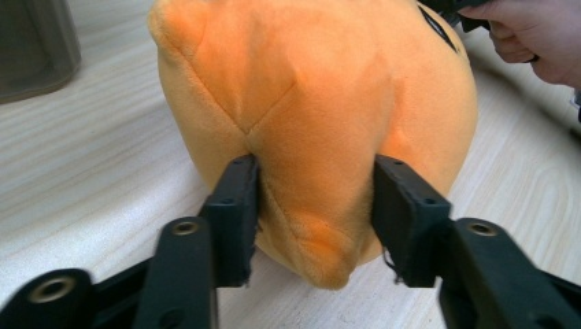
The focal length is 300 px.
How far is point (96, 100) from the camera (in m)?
0.17
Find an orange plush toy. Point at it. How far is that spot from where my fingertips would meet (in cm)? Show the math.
Where the fingertips would meet: at (315, 184), depth ~ 11.4 cm
Orange plush toy: at (315, 103), depth ~ 8.0 cm
Forward = object depth - fingertip depth = 8.0 - 11.4 = -3.4 cm
Right of the fingertips ~ -0.3 cm
Down from the fingertips ~ -2.4 cm
Straight-line distance = sqrt(forward**2 + right**2 + down**2) = sqrt((-3.4)**2 + (-0.3)**2 + (-2.4)**2) = 4.2 cm
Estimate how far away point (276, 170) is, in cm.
8.9
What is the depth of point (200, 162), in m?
0.11
